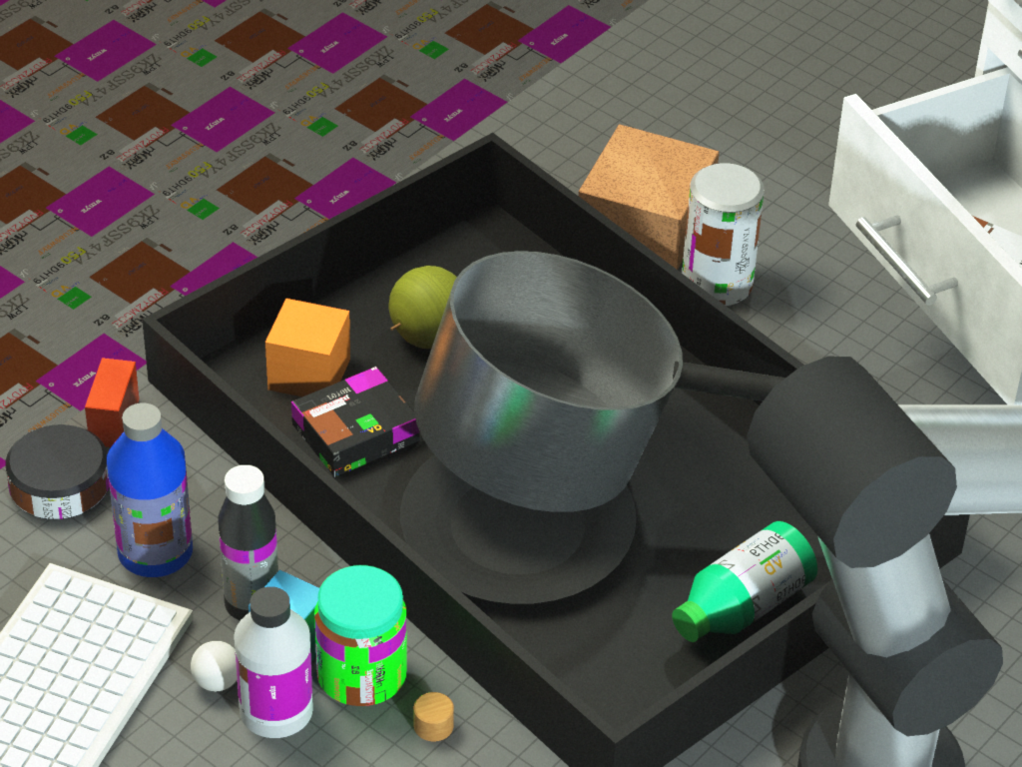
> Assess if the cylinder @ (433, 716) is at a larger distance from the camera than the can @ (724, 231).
Nope.
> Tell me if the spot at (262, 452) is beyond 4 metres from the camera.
Nope.
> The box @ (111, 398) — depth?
2.26 metres.
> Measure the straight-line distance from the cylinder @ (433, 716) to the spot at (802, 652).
0.30 metres.
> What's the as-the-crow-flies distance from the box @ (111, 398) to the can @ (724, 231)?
0.56 metres.
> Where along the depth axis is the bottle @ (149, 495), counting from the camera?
2.11 metres.
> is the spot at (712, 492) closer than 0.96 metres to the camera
Nope.
